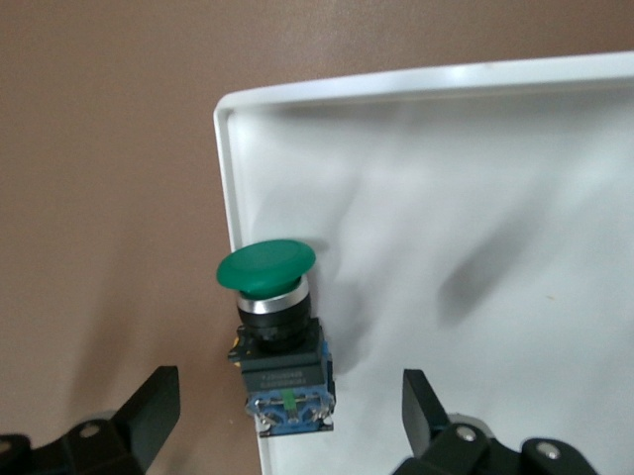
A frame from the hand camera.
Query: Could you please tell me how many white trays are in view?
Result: One
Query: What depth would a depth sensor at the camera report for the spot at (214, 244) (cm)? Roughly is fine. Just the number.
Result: 25
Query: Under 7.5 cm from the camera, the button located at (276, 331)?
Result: No.
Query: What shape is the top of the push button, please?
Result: Round, like a mushroom cap
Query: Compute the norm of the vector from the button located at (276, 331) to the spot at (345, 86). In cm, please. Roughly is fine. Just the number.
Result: 11
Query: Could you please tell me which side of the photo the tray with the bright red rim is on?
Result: The tray is on the right, but its rim is white.
